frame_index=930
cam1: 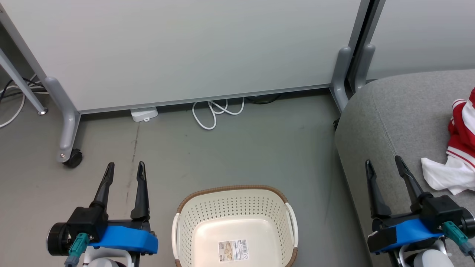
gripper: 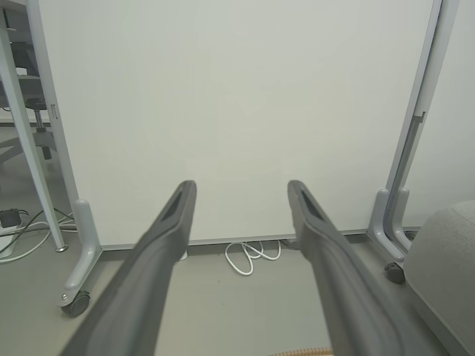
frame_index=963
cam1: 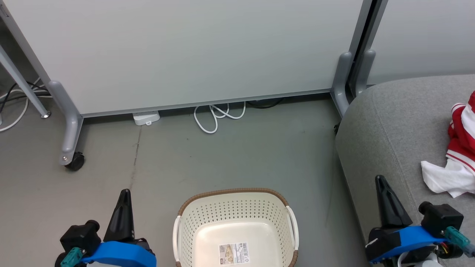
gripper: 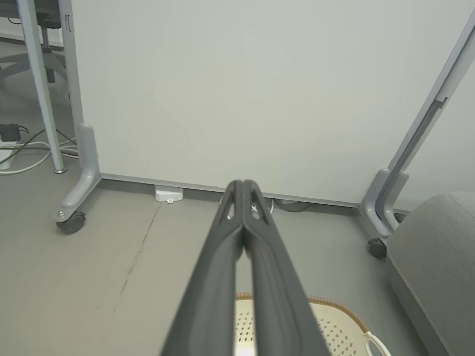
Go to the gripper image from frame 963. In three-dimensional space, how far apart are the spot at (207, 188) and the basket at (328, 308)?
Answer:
About 50.9 cm.
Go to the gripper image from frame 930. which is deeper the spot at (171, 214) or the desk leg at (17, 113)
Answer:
The desk leg at (17, 113).
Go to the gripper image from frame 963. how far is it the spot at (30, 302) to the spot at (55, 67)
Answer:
About 160.6 cm.
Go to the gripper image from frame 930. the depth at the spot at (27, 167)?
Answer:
About 166.1 cm.
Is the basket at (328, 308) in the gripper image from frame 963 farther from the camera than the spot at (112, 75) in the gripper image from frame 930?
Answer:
No.
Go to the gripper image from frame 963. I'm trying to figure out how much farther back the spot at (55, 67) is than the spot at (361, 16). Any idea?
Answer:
About 100.3 cm.
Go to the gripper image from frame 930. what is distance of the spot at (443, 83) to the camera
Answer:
About 66.1 cm.
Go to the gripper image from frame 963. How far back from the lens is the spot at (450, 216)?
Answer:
About 49.1 cm.
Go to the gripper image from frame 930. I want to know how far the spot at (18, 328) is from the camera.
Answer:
About 61.1 cm.
